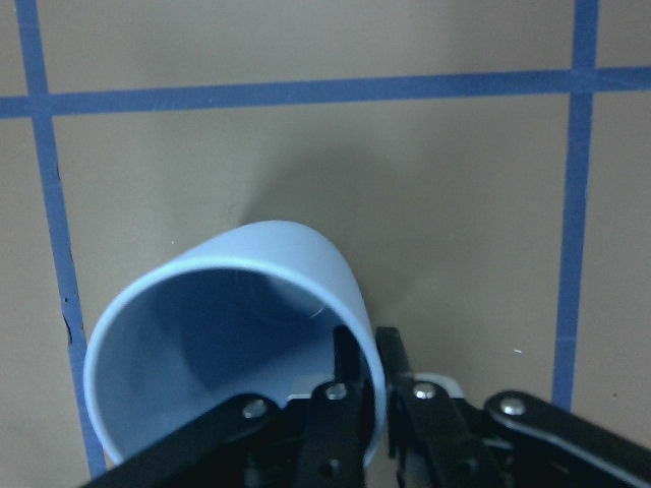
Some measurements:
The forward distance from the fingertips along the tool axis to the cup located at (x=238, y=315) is 0.058 m.
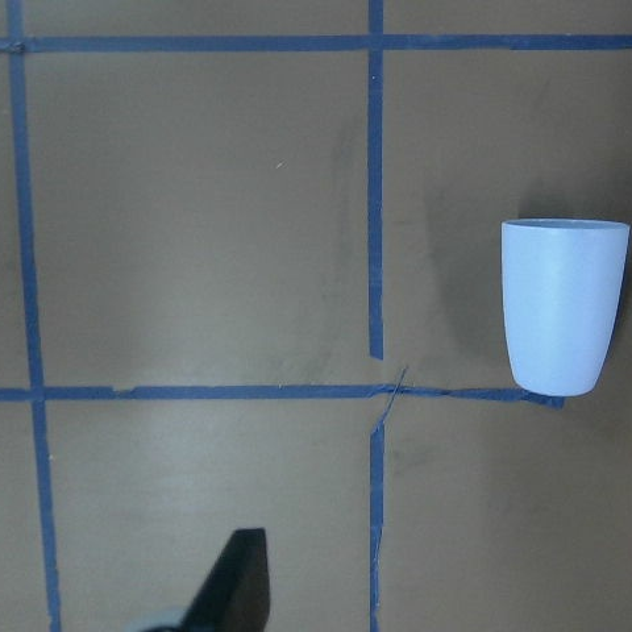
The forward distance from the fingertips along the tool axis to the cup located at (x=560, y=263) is 0.209 m.
